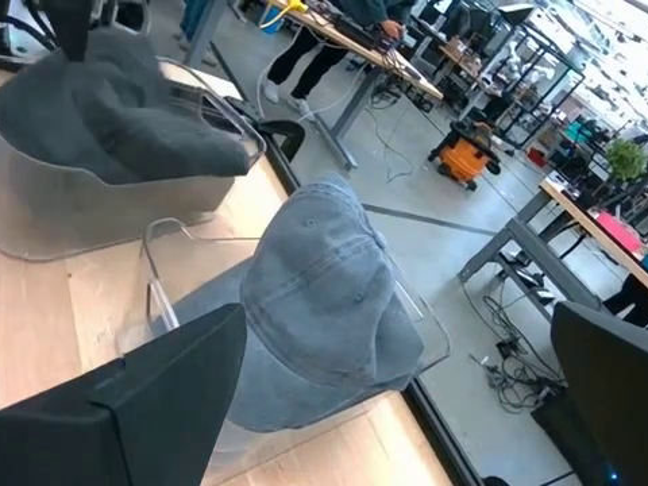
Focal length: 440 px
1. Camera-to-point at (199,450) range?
From the lens, the point at (199,450) is about 8.5 cm away.
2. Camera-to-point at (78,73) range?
From the lens, the point at (78,73) is about 36.3 cm away.
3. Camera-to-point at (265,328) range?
From the lens, the point at (265,328) is about 32.0 cm away.
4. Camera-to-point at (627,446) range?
From the lens, the point at (627,446) is about 7.6 cm away.
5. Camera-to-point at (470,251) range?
From the lens, the point at (470,251) is about 307.1 cm away.
